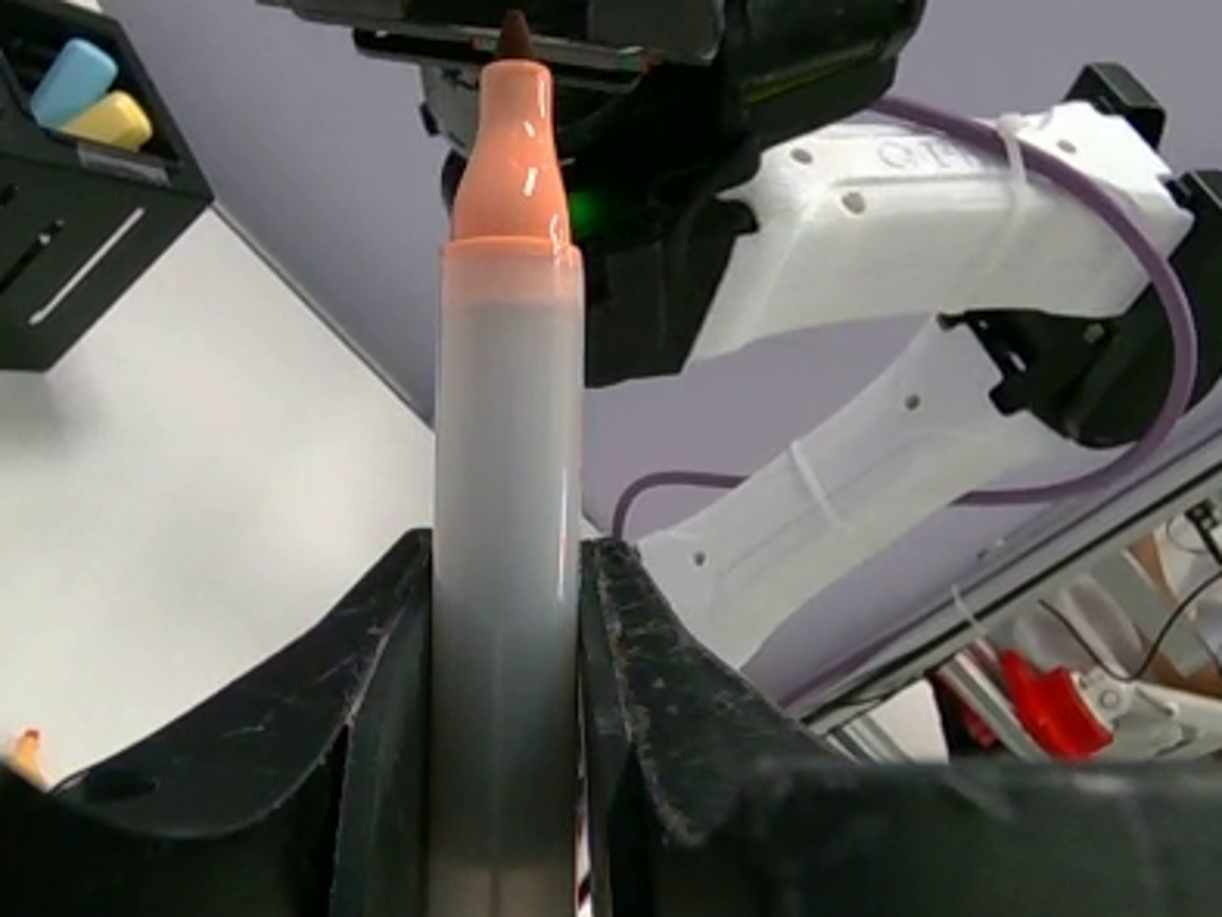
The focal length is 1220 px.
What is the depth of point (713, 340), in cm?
36.3
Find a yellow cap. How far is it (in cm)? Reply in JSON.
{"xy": [113, 122], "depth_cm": 50.6}
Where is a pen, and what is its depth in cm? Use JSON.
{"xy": [508, 349], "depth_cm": 11.5}
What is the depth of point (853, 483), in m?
0.52
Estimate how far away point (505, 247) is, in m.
0.12
